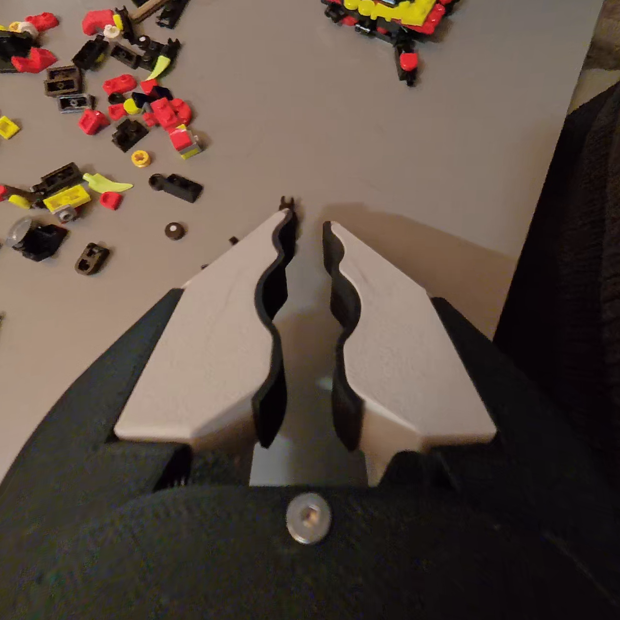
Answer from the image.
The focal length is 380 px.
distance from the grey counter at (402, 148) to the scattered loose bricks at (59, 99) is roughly 17 centimetres
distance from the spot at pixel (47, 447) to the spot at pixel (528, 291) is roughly 18 centimetres
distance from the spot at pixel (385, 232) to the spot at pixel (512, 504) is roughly 13 centimetres
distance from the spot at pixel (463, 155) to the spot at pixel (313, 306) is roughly 10 centimetres
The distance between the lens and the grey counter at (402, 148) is 18 centimetres.
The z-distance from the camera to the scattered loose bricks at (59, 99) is 18 centimetres.
